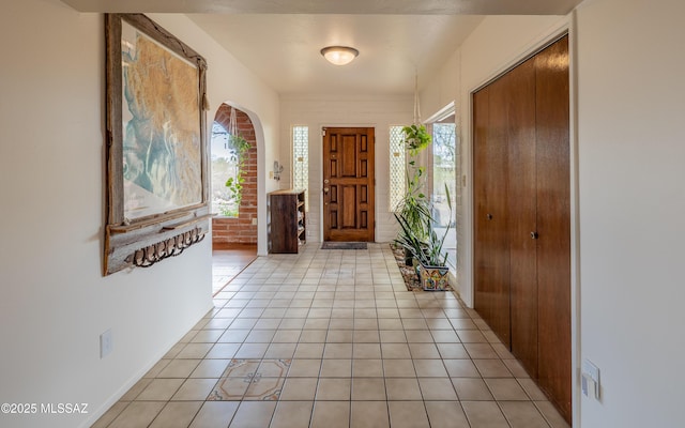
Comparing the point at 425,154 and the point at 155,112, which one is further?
the point at 425,154

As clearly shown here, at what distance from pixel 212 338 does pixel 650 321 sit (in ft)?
8.85

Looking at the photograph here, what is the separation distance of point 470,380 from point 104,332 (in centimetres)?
208

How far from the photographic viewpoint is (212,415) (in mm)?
2068

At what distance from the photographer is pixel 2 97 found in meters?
1.47

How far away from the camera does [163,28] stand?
267cm

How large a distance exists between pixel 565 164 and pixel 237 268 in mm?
4276

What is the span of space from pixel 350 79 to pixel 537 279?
407 centimetres

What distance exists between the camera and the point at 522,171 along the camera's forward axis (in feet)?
8.26

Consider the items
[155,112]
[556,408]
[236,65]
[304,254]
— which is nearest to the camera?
[556,408]

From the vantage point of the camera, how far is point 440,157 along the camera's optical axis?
18.0 ft

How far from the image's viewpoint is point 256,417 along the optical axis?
2.04 meters

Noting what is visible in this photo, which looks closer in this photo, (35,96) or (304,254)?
(35,96)

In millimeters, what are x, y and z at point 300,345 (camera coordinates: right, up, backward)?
(-308, -954, -2906)

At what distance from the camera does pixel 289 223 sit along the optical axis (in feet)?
20.1

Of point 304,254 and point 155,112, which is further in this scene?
point 304,254

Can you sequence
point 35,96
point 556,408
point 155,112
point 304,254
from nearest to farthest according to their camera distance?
point 35,96 < point 556,408 < point 155,112 < point 304,254

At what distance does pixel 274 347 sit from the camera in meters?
2.88

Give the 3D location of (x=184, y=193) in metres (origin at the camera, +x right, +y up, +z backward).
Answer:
(-1.19, 0.16, -3.00)

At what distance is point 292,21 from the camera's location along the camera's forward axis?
3.33m

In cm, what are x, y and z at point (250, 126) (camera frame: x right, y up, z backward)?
(-160, 152, -697)

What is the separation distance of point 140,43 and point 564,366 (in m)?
2.97

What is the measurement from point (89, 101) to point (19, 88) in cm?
43
